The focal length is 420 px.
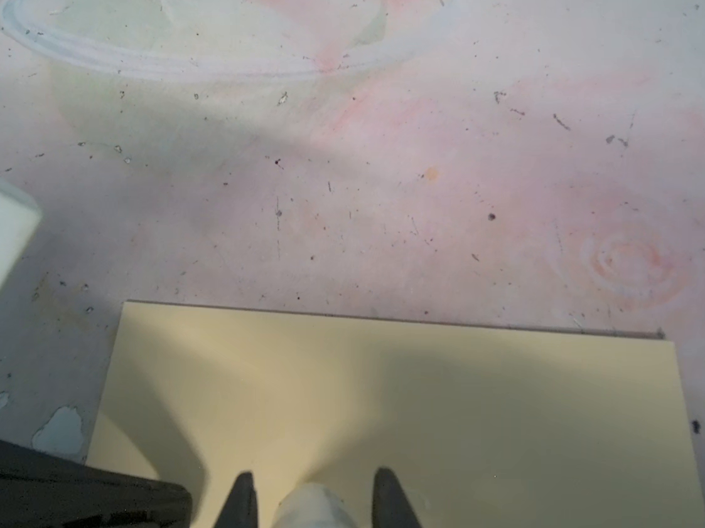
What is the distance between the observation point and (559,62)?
226 millimetres

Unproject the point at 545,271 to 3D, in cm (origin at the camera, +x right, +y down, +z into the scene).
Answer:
(8.0, 0.3, 18.8)

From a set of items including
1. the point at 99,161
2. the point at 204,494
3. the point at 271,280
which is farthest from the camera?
the point at 99,161

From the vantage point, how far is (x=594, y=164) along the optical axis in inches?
8.08

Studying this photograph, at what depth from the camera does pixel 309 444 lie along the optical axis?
0.534 feet

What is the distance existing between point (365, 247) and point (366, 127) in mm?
61

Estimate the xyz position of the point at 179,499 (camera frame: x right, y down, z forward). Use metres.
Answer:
(-0.060, 0.075, 0.142)

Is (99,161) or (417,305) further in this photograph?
(99,161)

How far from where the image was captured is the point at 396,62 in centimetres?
22.6

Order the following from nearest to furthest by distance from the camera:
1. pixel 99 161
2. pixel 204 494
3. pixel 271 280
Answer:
pixel 204 494 → pixel 271 280 → pixel 99 161

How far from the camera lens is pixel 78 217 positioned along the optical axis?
19.5 centimetres

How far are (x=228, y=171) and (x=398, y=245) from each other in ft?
0.293

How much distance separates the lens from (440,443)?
0.540 feet

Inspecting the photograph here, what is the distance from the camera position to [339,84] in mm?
221

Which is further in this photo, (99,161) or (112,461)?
(99,161)

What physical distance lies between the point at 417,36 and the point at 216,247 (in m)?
0.152

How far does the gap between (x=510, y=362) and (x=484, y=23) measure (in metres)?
0.169

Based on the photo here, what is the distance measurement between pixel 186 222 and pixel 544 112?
180 millimetres

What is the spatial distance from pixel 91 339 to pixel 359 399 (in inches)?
4.62

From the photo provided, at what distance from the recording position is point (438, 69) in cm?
22.4

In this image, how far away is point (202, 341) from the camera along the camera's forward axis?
0.175 metres

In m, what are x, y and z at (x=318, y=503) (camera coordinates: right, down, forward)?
(-0.007, 0.043, 0.083)
